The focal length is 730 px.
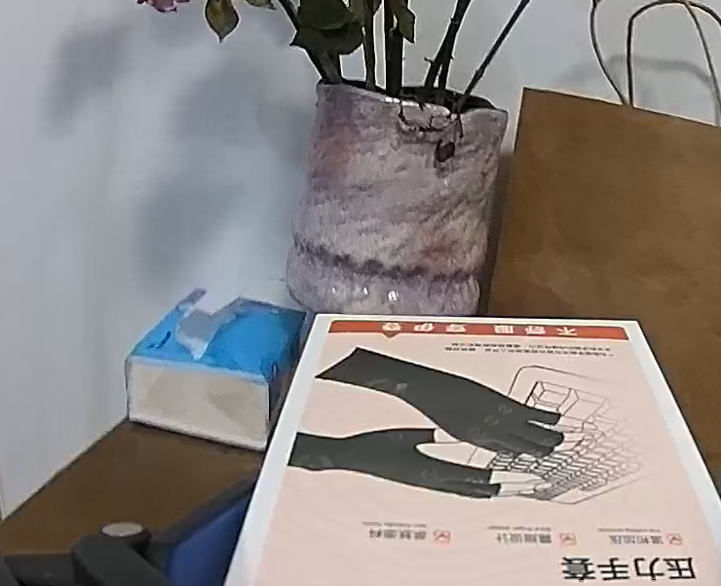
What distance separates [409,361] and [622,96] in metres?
0.388

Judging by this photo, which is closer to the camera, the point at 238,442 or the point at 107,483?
the point at 107,483

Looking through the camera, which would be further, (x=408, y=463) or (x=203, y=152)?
(x=203, y=152)

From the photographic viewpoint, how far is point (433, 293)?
0.449m

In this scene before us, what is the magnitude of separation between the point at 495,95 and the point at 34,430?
2.051 ft

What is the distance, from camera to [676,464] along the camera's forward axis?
0.413ft

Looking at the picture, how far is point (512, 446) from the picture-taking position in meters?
0.133

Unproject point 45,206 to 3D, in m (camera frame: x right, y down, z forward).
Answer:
(-0.319, -0.086, 0.679)

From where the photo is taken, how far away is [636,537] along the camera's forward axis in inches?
4.34

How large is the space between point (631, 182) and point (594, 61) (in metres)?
0.105

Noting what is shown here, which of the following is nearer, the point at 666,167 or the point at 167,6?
the point at 167,6

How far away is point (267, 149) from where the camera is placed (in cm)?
58.2

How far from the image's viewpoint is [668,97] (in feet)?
1.529

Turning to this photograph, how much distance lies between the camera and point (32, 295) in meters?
0.716

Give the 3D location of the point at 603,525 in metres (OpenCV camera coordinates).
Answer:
(0.040, 0.039, 0.113)

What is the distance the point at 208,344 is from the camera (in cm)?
48.2

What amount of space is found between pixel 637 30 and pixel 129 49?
424mm

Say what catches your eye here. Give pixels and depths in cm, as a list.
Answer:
- flat pink-and-white glove box [492, 478]: 12.6 cm
- tissue pack [209, 370]: 46.3 cm
